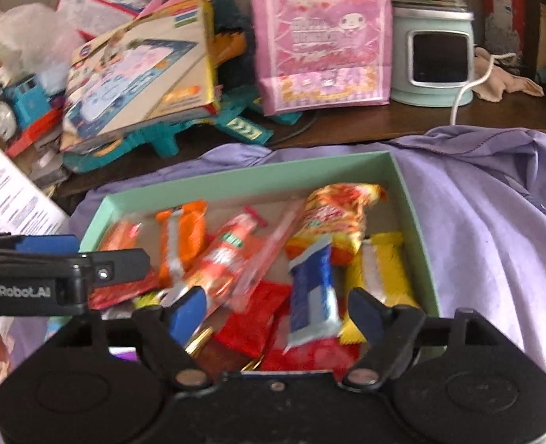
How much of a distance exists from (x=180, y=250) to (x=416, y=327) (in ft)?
0.903

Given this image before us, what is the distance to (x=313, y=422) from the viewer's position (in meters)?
0.044

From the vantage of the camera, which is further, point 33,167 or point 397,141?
point 33,167

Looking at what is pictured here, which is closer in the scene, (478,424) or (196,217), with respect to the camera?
(478,424)

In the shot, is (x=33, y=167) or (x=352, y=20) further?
(x=33, y=167)

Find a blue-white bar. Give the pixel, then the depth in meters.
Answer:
(312, 292), 0.221 meters

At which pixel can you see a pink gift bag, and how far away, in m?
[324,36], 0.330 m

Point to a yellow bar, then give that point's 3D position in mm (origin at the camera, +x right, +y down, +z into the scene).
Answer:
[379,268], at (90, 39, 232)

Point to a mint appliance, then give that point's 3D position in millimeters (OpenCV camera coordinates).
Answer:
(434, 60), at (254, -255, 356)

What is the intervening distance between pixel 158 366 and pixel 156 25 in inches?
21.40

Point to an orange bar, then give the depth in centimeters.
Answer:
(183, 241), 31.8 centimeters

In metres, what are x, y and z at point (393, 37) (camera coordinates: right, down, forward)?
(0.185, -0.284, 0.357)

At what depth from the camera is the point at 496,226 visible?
254 mm

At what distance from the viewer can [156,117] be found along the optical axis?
40.8cm

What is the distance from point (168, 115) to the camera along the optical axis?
407 millimetres

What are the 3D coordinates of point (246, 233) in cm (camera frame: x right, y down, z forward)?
(-2.9, 1.3, 31.4)

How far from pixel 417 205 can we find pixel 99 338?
0.311m

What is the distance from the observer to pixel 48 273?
96mm

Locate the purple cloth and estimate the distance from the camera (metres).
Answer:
[501, 205], 0.271 metres

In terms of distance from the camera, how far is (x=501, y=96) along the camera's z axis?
15.05 inches

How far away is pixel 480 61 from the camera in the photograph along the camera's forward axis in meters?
0.434

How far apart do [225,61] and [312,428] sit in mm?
551

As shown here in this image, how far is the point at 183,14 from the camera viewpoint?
39.3 centimetres
